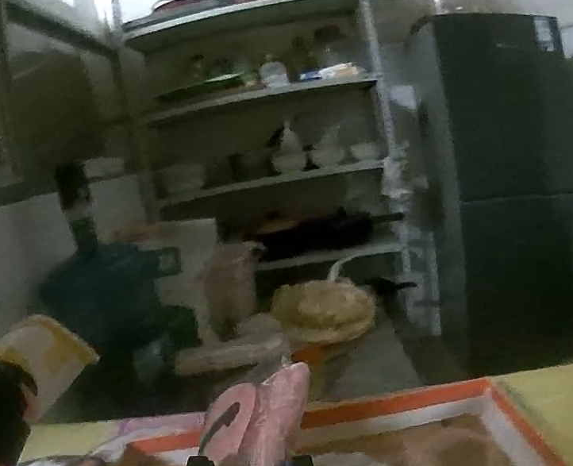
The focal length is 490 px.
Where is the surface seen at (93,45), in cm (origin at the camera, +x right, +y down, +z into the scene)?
(-79.5, -84.5, 188.8)

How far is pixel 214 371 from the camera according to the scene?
1.006 m

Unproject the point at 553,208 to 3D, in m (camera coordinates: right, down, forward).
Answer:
(1.080, -0.151, 1.785)

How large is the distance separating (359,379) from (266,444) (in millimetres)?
982

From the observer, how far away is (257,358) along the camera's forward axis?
1003mm

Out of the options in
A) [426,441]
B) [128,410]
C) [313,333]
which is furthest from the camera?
[313,333]

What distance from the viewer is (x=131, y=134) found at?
6.294ft

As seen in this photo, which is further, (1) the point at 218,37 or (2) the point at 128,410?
(1) the point at 218,37

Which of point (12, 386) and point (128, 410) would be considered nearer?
point (12, 386)

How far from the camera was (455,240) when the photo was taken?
1.886 meters

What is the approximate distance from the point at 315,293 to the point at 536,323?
3.857 ft

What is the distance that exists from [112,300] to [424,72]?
5.033 feet

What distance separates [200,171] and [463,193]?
3.410 ft

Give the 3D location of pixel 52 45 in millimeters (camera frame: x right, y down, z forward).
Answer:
(-803, -716, 1529)

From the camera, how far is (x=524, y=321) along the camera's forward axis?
73.72 inches

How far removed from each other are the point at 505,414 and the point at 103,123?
75.74 inches

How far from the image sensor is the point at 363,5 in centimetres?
180.1

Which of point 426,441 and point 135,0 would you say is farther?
point 135,0

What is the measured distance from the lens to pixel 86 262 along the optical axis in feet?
3.287

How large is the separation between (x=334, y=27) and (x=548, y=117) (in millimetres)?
998

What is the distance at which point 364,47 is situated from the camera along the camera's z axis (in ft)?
6.663

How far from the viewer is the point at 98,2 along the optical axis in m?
2.103

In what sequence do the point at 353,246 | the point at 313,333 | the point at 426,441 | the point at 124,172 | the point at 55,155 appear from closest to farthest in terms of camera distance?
the point at 426,441 → the point at 313,333 → the point at 55,155 → the point at 124,172 → the point at 353,246
